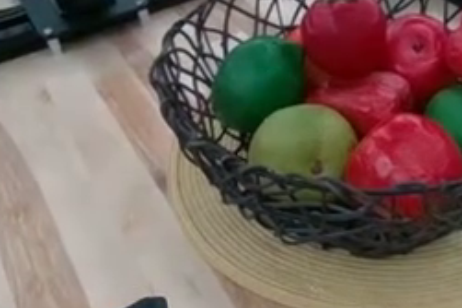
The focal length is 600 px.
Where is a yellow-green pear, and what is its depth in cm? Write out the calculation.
Pixel: (300, 144)
Opposite edges: (254, 132), (354, 145)
Span in the image = √((354 − 254)² + (145 − 132)²) = 101 px
Physical span ≈ 7.2 cm
Distance from the camera = focal length × physical span / span in the image = 600 × 7.2 / 101 = 42.8 cm
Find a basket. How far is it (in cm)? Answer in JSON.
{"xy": [350, 216], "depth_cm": 34.9}
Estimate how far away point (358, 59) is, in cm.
45.1
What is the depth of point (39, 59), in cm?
65.9
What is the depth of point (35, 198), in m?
0.505
